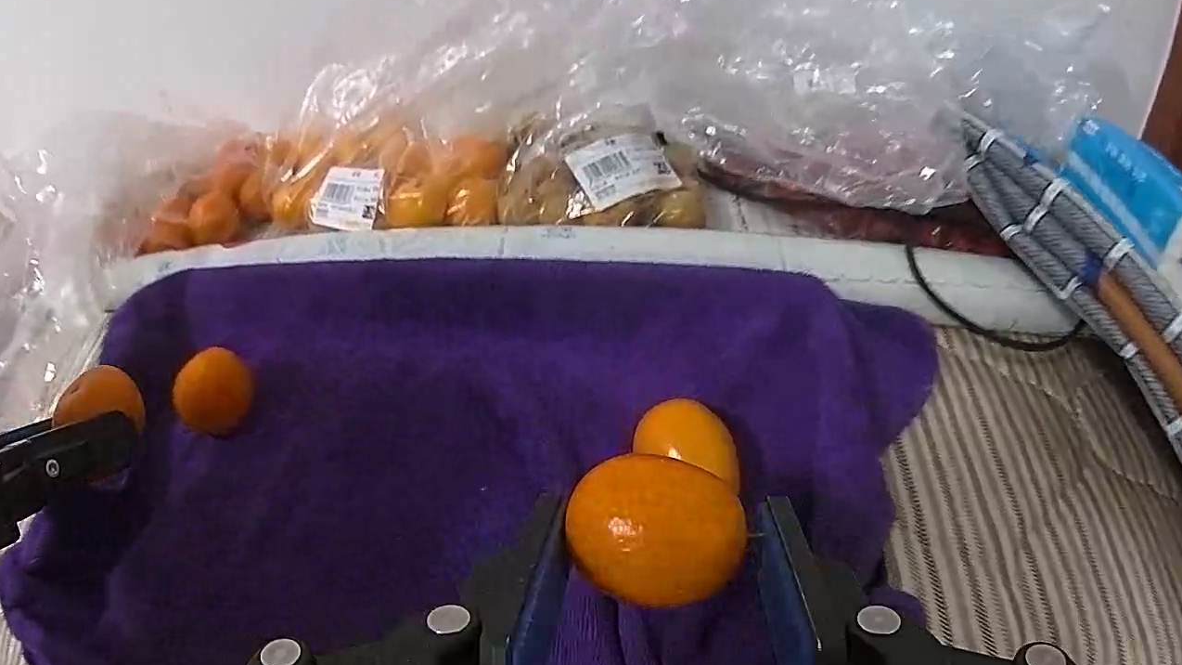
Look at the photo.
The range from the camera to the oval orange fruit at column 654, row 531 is 100 millimetres.
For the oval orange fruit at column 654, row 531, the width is 35 millimetres.
